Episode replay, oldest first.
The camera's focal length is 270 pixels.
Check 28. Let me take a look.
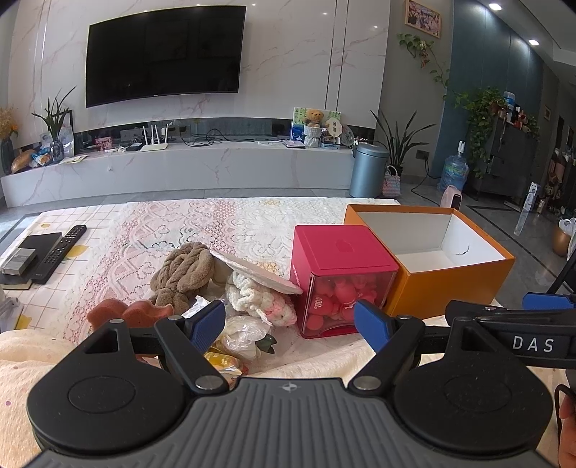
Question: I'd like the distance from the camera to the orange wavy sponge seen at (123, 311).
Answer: 1 foot

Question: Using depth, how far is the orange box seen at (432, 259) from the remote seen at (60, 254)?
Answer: 3 feet

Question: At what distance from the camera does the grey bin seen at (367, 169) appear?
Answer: 6 feet

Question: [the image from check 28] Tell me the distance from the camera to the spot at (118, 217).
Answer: 2 feet

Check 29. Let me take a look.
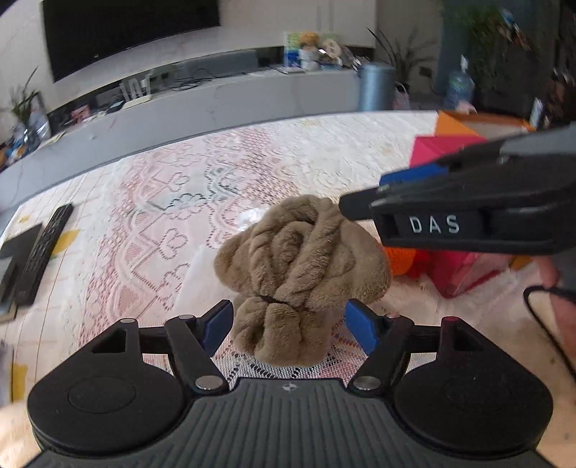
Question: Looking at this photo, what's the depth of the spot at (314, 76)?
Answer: 5 feet

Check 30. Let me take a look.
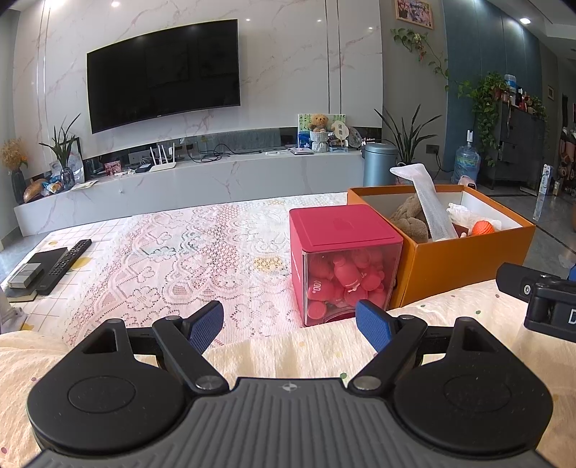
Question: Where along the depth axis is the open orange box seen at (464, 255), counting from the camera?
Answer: 1 foot

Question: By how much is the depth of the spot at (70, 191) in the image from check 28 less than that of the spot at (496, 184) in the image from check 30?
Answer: 2 feet

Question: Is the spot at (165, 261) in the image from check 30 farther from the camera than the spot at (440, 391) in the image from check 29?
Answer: yes

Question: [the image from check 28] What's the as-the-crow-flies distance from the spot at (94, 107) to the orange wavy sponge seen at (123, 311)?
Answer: 7 feet

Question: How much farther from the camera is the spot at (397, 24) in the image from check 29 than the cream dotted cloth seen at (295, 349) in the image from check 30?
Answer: 4 feet

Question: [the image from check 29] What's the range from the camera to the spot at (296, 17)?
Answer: 4 feet

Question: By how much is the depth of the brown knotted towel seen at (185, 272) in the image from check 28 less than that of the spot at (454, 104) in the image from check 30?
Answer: 5 feet

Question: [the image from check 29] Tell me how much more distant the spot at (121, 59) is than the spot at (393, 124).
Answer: 2 feet

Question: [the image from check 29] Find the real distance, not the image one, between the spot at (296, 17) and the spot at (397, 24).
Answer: 3 feet

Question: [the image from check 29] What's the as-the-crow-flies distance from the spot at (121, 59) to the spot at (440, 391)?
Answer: 7 feet

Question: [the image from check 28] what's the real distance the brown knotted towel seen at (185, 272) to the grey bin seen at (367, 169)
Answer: 6 feet

